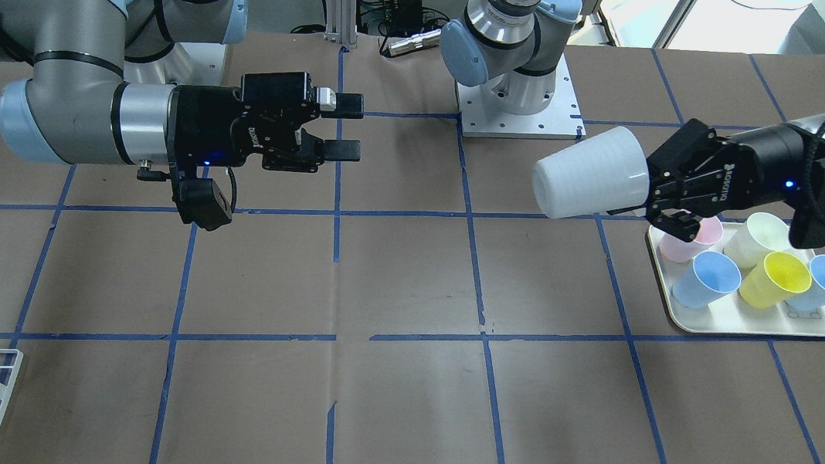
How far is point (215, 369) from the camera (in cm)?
82.3
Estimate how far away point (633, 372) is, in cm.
84.2
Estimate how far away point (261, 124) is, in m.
0.49
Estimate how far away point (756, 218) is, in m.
0.92
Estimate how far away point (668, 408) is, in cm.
82.3
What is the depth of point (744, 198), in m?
0.51
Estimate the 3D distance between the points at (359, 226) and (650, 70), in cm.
78.1
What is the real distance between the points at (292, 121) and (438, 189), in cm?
56.3
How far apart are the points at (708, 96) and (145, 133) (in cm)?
117.2
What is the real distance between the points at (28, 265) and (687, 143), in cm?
95.5
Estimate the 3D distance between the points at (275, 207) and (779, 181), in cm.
73.0
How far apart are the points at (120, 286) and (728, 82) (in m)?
1.31
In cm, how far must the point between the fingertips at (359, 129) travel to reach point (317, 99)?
7.0
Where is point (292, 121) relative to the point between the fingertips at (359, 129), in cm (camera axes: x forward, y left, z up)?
-4.8, 5.8, -0.5
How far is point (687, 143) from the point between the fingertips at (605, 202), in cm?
8.6
